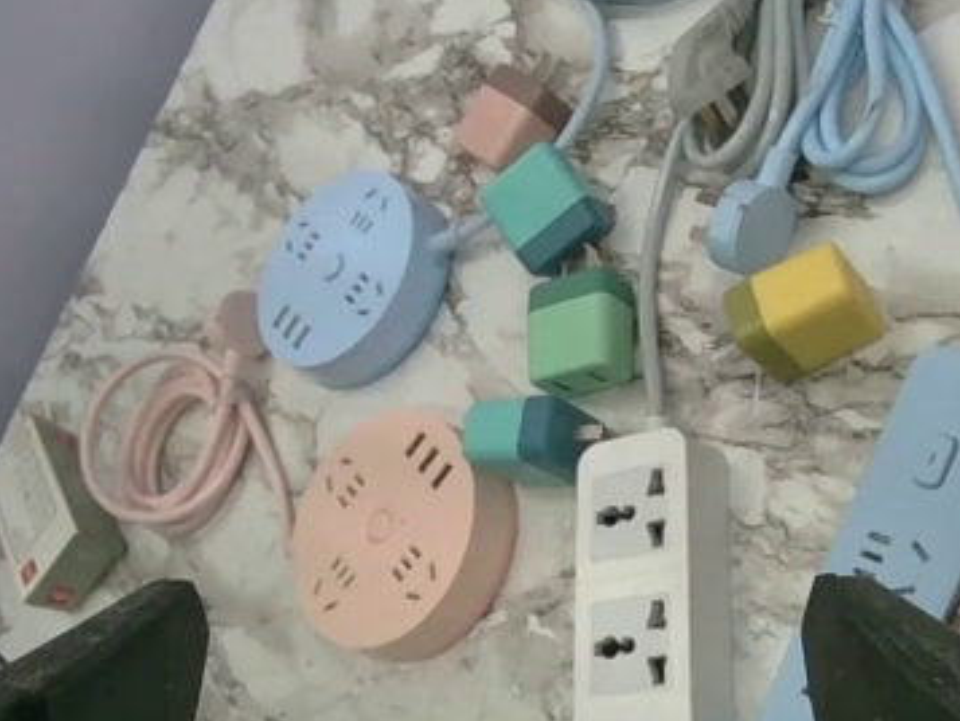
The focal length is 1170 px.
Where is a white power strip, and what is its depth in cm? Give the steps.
Location: (649, 477)
Endpoints: (573, 650), (729, 653)
Size in the image = √((729 − 573)² + (653 − 650)²) = 156 px
Actual size ≈ 5.6 cm
Depth = focal length × actual size ÷ size in the image = 1170 × 5.6 ÷ 156 = 42.0 cm
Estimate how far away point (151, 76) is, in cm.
83.3
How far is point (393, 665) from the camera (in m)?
0.519
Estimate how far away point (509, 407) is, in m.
0.471
